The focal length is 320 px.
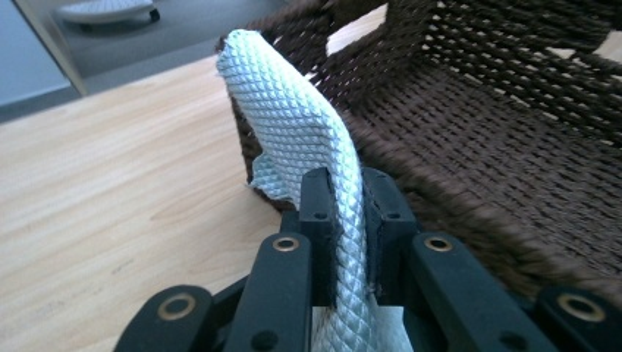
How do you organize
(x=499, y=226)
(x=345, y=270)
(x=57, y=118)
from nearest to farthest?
(x=345, y=270)
(x=499, y=226)
(x=57, y=118)

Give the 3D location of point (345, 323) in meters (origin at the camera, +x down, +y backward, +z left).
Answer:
(0.037, -0.079, -0.009)

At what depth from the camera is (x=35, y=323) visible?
18.8cm

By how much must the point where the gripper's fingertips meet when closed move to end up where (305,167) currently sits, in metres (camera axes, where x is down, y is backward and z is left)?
(-0.010, -0.011, 0.012)

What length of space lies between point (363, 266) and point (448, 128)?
0.24 meters

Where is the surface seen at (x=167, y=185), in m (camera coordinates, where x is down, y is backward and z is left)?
(0.008, -0.254, 0.114)

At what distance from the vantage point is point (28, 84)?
1.12 metres

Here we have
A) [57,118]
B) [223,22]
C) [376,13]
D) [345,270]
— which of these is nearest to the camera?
[345,270]

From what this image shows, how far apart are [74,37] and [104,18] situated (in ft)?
0.59

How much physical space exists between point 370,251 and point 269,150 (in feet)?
0.23

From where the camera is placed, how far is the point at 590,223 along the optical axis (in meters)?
0.23

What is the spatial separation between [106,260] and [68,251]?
2.9cm

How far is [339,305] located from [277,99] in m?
0.07

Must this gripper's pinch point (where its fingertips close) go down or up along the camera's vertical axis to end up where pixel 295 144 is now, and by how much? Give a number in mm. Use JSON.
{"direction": "up", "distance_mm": 18}

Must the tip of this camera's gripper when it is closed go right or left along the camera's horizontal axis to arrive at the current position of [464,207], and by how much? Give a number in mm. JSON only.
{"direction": "right", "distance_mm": 53}

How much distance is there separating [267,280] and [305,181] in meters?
0.04

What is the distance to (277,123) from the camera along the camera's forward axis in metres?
0.12

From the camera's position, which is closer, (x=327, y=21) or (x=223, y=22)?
(x=327, y=21)

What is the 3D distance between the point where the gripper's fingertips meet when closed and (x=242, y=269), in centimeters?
12.8

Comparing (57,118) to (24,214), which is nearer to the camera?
(24,214)

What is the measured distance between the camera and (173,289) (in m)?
0.06

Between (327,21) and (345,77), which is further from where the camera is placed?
(345,77)

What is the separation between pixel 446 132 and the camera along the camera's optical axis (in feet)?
0.93

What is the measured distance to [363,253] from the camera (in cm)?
8.5

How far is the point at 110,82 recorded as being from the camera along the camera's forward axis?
1.27 metres

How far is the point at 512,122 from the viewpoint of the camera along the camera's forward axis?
294 millimetres

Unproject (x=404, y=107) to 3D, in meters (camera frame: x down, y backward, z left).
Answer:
(-0.065, -0.304, -0.090)
